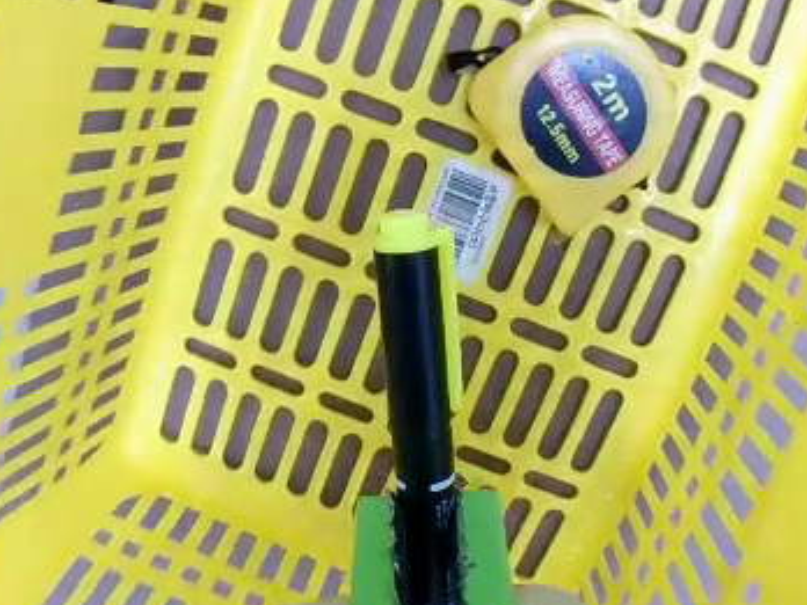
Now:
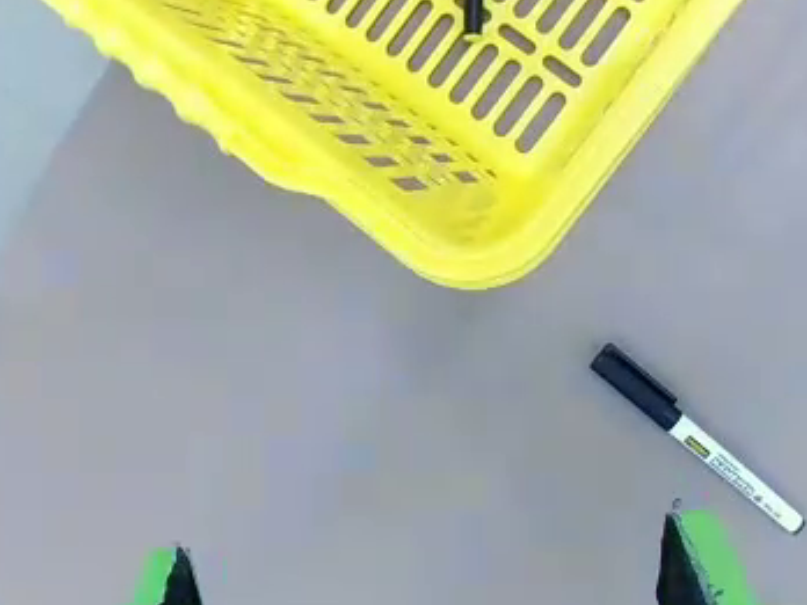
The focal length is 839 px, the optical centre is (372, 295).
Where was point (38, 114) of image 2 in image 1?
out of view
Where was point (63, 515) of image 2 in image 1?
out of view
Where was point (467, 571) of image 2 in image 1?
out of view
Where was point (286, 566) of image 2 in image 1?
out of view
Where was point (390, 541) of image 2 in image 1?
out of view
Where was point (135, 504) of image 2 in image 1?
out of view
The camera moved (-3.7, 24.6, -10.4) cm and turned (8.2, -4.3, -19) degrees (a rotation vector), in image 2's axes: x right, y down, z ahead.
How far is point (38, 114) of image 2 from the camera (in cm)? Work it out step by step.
Same point in image 1: out of view, so can't triangulate
Depth by eye ≈ 152.9 cm
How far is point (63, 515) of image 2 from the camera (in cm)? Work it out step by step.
Same point in image 1: out of view, so can't triangulate
Depth by eye ≈ 49.5 cm
